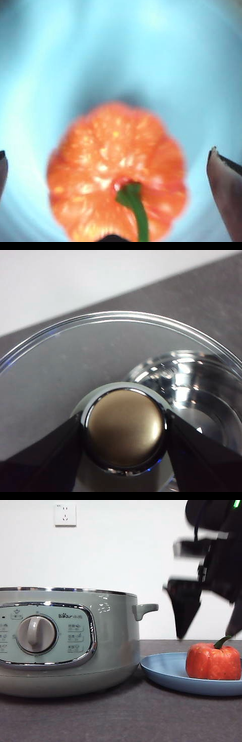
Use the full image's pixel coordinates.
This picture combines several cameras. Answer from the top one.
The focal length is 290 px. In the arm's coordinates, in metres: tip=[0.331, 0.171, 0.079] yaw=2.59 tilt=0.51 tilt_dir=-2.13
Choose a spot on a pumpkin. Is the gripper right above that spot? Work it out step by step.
Pumpkin: at (118, 174)
Where the gripper would land: (107, 157)
Offset right in the image ≈ 0.006 m
Offset up in the image ≈ -0.007 m
Image right, in the arm's axes = (cos(yaw), sin(yaw)) = (cos(2.59), sin(2.59)) = (-0.852, 0.524)
Image up, in the arm's axes = (-sin(yaw), cos(yaw)) = (-0.524, -0.852)
Move = offset right * image right + offset up * image up = 0.006 * (-0.852, 0.524) + (-0.007) * (-0.524, -0.852) = (-0.001, 0.009) m
Goal = tip + move = (0.331, 0.171) + (-0.001, 0.009) = (0.330, 0.180) m
Distance to move = sqrt((-0.001)^2 + 0.009^2) = 0.009 m
Lined up (within 0.02 m)? 0.009 < 0.02, so yes
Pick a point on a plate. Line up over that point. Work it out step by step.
Plate: at (109, 44)
Where the gripper would land: (107, 157)
Offset right in the image ≈ 0.001 m
Offset up in the image ≈ 0.075 m
Image right, in the arm's axes = (cos(yaw), sin(yaw)) = (cos(2.59), sin(2.59)) = (-0.852, 0.524)
Image up, in the arm's axes = (-sin(yaw), cos(yaw)) = (-0.524, -0.852)
Move = offset right * image right + offset up * image up = 0.001 * (-0.852, 0.524) + 0.075 * (-0.524, -0.852) = (-0.040, -0.063) m
Goal = tip + move = (0.331, 0.171) + (-0.040, -0.063) = (0.291, 0.108) m
Distance to move = sqrt((-0.040)^2 + (-0.063)^2) = 0.075 m
Lined up before the move (within 0.02 m)? 0.075 >= 0.02, so no
